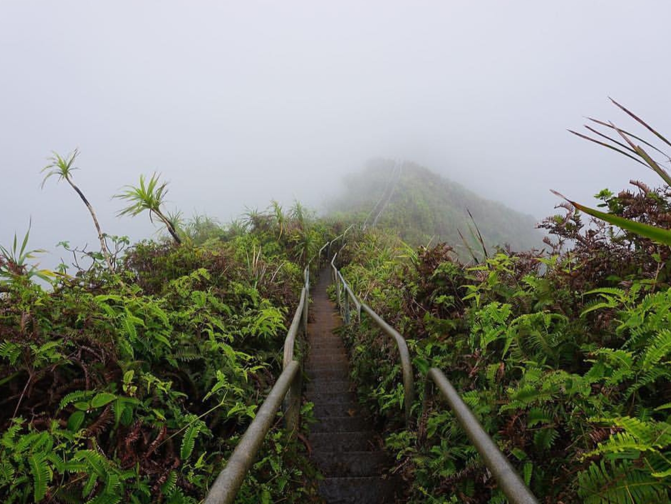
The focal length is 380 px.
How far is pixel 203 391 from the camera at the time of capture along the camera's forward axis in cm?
256

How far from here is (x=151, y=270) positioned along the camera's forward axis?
4.62m

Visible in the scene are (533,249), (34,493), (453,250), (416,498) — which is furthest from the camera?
(453,250)

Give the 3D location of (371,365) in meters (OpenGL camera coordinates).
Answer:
(0.39, -1.24, -4.12)

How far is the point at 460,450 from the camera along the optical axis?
2.11 m

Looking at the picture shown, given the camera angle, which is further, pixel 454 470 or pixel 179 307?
pixel 179 307

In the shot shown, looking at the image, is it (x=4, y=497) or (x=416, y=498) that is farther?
(x=416, y=498)

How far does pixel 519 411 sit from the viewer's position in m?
1.80

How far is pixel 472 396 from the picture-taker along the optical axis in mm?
2001

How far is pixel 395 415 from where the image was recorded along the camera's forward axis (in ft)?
10.5

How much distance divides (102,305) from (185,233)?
4.77m

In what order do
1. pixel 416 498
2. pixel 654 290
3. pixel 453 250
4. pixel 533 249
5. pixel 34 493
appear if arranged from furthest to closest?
pixel 453 250 → pixel 533 249 → pixel 416 498 → pixel 654 290 → pixel 34 493

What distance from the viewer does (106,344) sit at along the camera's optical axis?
1998 mm

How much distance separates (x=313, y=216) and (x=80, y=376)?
1506 cm

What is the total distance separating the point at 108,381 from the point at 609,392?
7.48ft

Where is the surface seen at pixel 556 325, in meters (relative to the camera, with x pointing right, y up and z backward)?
(1.22, -0.41, -2.13)

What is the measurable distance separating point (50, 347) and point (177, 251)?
3.00 metres

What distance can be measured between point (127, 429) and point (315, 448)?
1.65m

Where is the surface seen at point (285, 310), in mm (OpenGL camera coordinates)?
(-751, -868, -5587)

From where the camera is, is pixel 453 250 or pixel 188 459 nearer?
pixel 188 459

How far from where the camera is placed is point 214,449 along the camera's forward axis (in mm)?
2296

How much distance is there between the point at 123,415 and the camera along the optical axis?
188cm

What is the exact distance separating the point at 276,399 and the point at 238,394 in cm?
84
